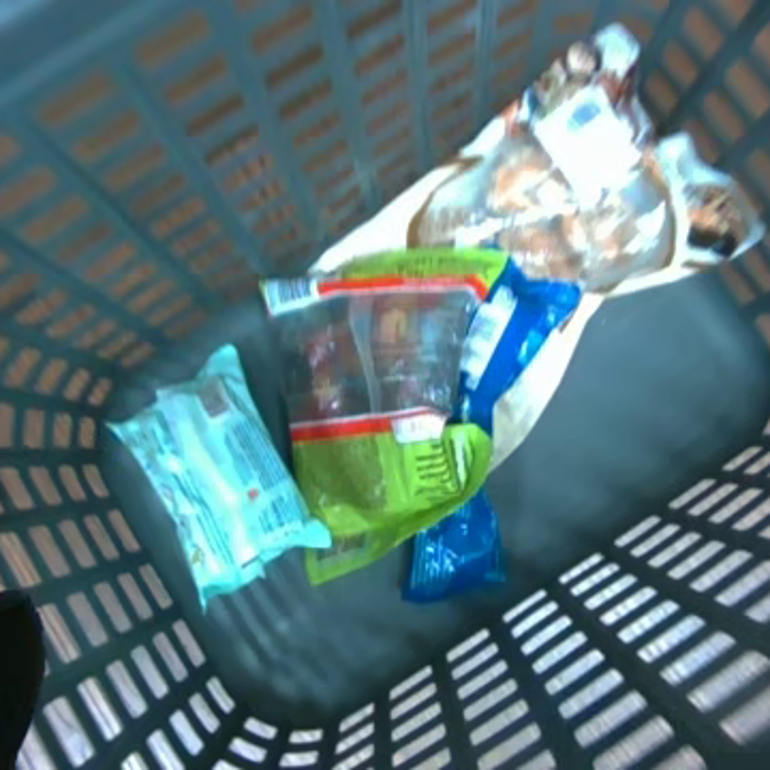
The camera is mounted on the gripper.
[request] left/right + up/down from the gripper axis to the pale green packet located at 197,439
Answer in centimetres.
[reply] left by 10.9 centimetres; down by 12.1 centimetres
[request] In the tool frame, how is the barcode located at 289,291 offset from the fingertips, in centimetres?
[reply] left by 6.1 centimetres; down by 5.2 centimetres; forward by 30.4 centimetres
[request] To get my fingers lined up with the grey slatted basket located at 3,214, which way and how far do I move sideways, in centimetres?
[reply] left by 14.0 centimetres
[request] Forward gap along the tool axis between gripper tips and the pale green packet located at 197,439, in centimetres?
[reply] roughly 25.7 centimetres
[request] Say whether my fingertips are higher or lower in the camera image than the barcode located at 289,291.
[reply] lower
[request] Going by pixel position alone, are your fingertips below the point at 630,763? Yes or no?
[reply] no
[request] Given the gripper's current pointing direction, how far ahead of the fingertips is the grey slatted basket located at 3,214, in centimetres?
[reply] roughly 17.6 centimetres
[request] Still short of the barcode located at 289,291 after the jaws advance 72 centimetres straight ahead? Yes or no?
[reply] no
